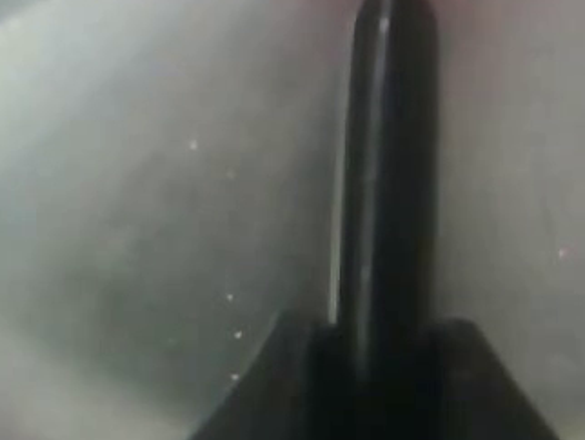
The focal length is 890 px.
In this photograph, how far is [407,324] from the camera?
113 millimetres

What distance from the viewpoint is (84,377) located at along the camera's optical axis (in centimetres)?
13.3

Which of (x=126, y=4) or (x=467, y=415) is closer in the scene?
(x=467, y=415)

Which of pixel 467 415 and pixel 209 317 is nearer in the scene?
pixel 467 415

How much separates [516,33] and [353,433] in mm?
62

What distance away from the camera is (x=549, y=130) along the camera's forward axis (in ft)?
0.403

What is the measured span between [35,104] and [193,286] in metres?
0.033

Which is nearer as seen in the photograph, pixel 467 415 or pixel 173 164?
pixel 467 415

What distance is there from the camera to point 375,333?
113 mm

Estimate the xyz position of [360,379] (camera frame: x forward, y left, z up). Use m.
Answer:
(0.105, -0.008, -0.019)

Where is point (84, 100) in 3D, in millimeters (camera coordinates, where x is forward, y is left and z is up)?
(128, 29, 17)

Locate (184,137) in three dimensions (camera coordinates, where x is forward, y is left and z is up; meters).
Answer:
(0.127, 0.015, 0.012)

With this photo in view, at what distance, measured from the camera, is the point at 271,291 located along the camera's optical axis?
12.9 centimetres

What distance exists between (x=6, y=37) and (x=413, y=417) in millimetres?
77

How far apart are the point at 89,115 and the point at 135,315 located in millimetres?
29

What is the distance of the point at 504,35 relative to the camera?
0.399 ft

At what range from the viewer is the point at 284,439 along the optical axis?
8.7 centimetres

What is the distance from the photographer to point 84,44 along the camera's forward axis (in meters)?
0.127

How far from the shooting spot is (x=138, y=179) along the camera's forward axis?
0.423ft

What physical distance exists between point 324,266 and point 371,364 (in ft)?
0.075
